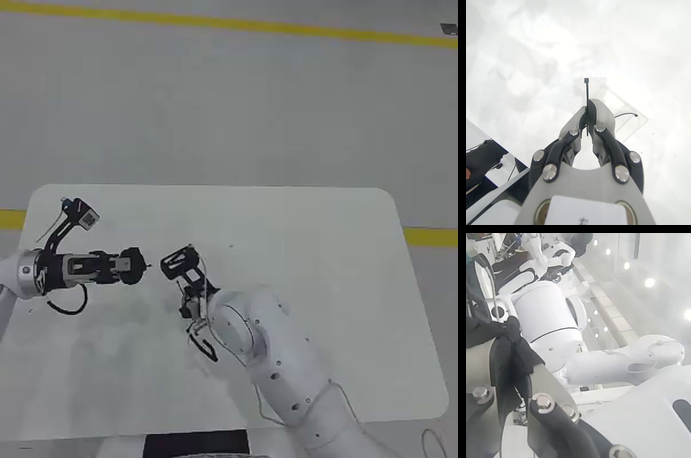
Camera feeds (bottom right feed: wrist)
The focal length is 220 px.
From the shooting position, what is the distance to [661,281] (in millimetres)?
5429

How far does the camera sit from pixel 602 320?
19.734 feet

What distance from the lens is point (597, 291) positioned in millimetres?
6427

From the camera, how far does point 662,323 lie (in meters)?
5.580

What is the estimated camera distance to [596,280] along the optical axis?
21.798 ft

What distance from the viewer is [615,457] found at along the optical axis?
0.079 meters

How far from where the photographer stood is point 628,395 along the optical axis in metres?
0.501

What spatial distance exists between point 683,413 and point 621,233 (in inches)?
250.39

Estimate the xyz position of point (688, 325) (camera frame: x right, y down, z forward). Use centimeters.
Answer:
(201.3, -38.8, 515.8)

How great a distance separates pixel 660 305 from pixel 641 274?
884 mm

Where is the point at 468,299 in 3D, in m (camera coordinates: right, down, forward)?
(-0.081, -0.033, 0.146)

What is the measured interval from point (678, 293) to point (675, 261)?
2.054 feet

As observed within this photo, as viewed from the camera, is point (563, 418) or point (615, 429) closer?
point (563, 418)

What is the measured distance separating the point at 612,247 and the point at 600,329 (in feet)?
7.600

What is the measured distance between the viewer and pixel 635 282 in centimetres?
601.4

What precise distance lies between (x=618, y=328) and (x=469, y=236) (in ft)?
13.026

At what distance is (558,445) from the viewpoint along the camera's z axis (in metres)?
0.079

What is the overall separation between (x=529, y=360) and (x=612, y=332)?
565.9cm

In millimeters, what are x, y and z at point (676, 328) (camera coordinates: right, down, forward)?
(1875, -356, 5342)
